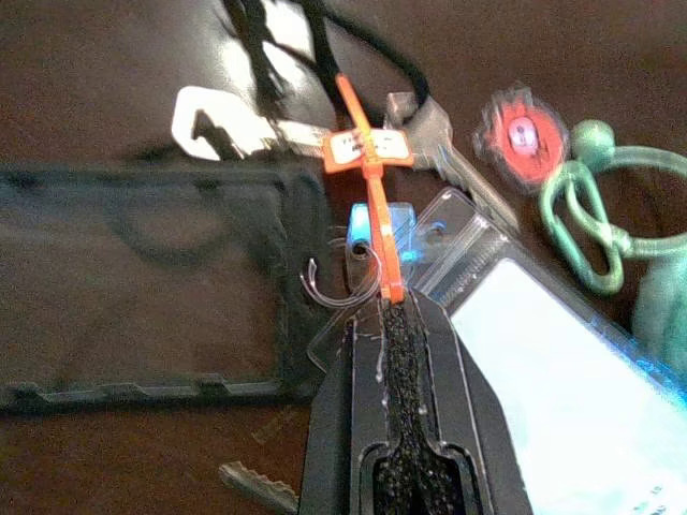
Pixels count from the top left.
Range to the tag at (371, 156)? About 12.1cm.
Range to point (163, 115)? About 13.7cm.
Range to the red charm at (523, 134)? About 14.8cm.
Range to point (485, 113)? About 14.8cm.
Range to point (590, 165)? About 15.0cm.
